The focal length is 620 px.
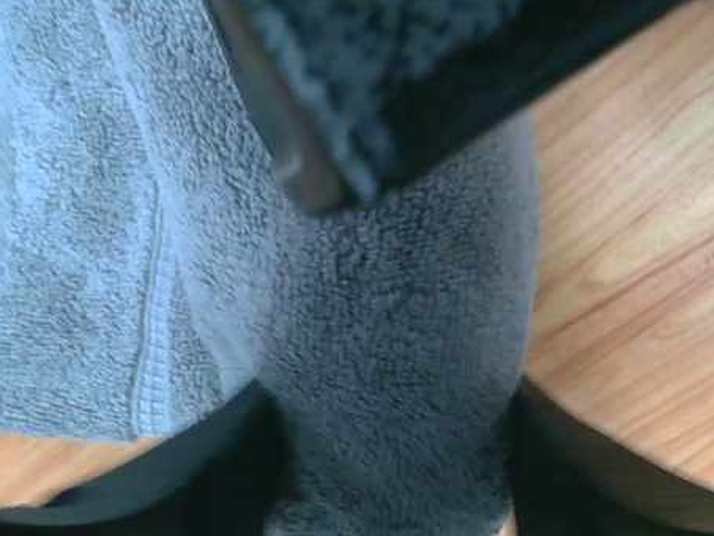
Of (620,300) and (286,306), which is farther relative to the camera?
(620,300)

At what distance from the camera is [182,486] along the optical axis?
0.248 ft

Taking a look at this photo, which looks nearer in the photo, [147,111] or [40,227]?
[147,111]

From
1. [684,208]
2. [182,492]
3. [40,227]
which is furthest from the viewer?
[40,227]

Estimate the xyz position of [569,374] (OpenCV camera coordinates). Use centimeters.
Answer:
(5.6, 2.8, 15.8)

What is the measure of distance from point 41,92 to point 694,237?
0.165m

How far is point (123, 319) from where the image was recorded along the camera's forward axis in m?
0.166

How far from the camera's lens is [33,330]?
0.560 ft

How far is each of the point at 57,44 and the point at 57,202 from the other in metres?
0.039

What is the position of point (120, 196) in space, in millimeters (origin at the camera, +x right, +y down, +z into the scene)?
(-60, -18, 163)

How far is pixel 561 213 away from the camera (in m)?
0.151

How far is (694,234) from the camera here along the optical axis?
143 mm

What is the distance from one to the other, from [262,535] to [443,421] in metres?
0.038

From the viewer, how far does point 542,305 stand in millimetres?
157

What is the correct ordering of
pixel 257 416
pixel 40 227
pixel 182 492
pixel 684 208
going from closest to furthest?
1. pixel 182 492
2. pixel 257 416
3. pixel 684 208
4. pixel 40 227

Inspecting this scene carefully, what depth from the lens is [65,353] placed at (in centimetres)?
17.0

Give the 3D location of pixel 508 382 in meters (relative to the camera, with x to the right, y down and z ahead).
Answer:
(0.030, 0.022, 0.118)

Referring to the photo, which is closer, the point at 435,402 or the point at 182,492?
the point at 182,492

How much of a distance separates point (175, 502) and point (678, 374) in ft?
0.429

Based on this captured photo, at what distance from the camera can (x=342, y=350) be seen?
0.113 meters

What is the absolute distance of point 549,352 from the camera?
6.25 inches

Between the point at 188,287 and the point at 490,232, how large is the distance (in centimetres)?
6.2

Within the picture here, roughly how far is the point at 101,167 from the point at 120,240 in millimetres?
19
